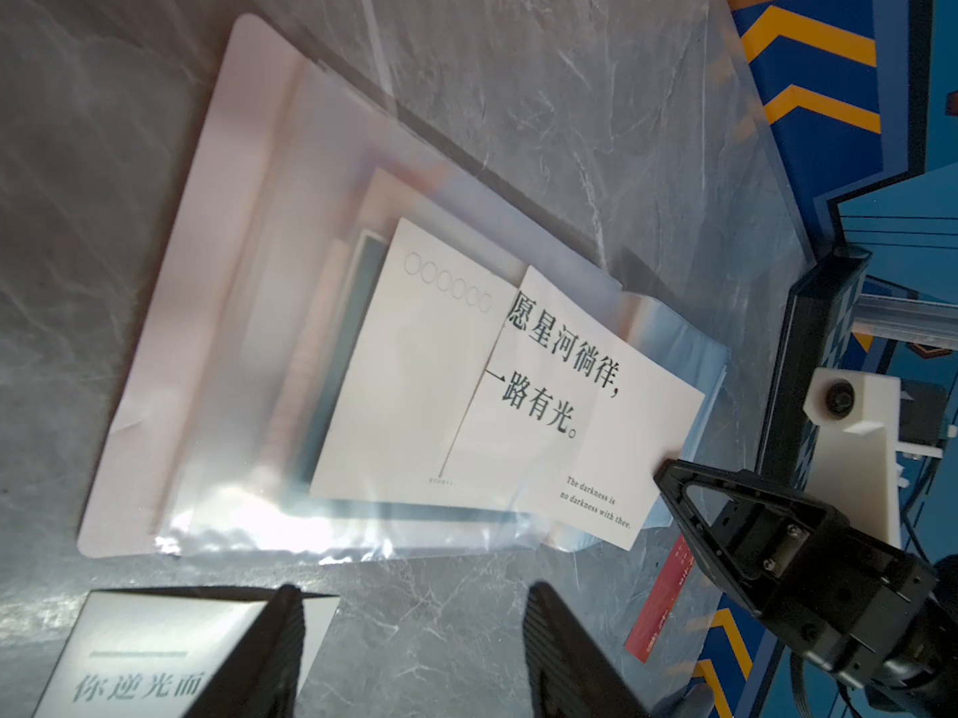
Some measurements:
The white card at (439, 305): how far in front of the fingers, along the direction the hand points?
3.5 in.
